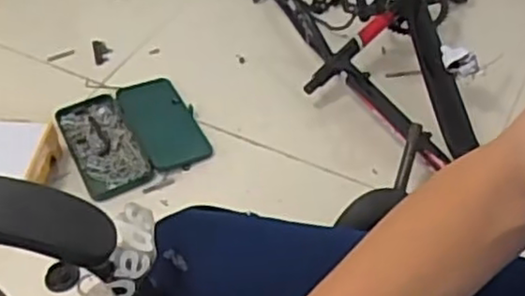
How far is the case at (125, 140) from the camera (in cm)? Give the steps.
Endpoints: (72, 158), (192, 110)
Real size: about 25.3 cm
Size in the image = sqrt((192 - 72)^2 + (158 - 110)^2) = 129 px
Focal length: about 690 px
Distance = focal length * real size / size in the image = 690 * 25.3 / 129 = 135.3 cm
